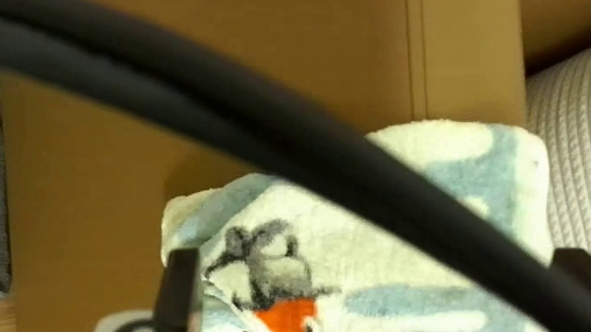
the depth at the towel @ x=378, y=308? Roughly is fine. 30 centimetres
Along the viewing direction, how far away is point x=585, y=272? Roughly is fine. 15 centimetres
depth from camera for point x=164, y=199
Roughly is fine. 50 centimetres
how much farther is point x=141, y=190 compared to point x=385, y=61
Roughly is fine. 19 centimetres
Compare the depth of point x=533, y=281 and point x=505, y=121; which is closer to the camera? point x=533, y=281
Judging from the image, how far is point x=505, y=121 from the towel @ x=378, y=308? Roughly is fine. 13 centimetres
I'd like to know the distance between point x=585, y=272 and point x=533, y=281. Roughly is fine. 7 centimetres
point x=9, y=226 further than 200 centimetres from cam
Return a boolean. false
